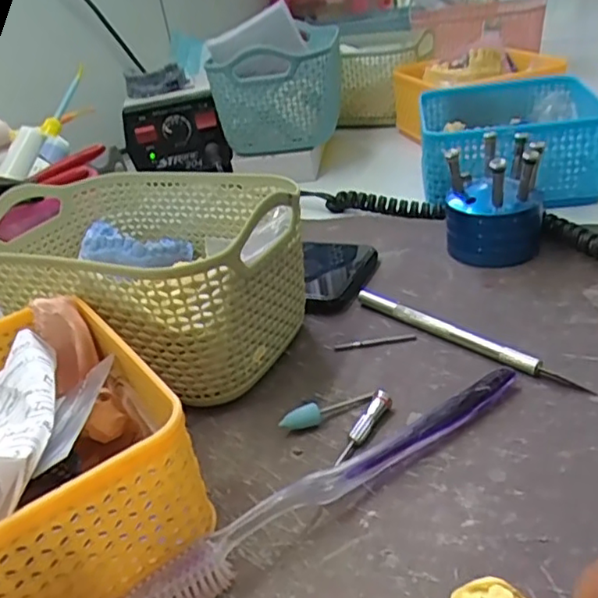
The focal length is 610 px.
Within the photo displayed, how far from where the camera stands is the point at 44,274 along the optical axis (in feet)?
0.95

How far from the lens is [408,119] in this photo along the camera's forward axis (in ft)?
2.01

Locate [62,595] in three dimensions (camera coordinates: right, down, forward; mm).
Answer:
(-75, 94, 194)

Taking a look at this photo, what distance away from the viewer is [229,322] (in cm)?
27.4

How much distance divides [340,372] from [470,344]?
0.223 feet

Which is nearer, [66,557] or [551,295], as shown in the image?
[66,557]

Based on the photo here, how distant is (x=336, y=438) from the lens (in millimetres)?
273

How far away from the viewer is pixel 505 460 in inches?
9.73

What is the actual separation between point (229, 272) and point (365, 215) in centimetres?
22.6

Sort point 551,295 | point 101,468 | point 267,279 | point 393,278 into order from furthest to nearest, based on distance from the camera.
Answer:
1. point 393,278
2. point 551,295
3. point 267,279
4. point 101,468

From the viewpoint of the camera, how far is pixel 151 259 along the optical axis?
0.35m

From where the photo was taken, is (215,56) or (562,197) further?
(215,56)

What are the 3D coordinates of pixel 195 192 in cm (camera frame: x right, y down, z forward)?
(-6.2, -6.4, 36.7)

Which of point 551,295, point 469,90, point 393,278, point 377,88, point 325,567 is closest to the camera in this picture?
point 325,567

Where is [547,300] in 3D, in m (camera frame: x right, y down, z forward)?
(0.139, 0.001, 0.341)

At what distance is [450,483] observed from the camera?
0.792ft

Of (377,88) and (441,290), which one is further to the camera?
(377,88)

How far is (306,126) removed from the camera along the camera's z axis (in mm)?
539

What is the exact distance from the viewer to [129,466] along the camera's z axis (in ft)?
0.63

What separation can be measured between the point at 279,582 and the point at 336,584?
20 millimetres

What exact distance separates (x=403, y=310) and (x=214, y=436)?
0.420 ft

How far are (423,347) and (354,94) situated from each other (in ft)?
1.46
